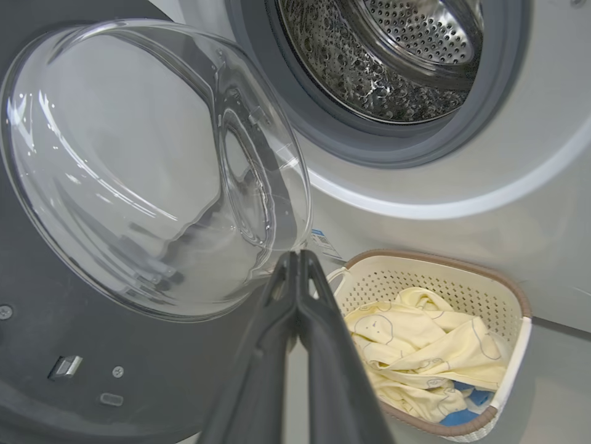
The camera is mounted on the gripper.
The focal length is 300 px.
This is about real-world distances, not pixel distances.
The distance separating the point at (521,384) and the point at (537,126) is roughly 372 millimeters.
In terms of distance to the camera, between the point at (359,266) and the point at (311,95) the larger belongs to the point at (359,266).
For the point at (585,398) versus the point at (562,135), closer to the camera is the point at (562,135).
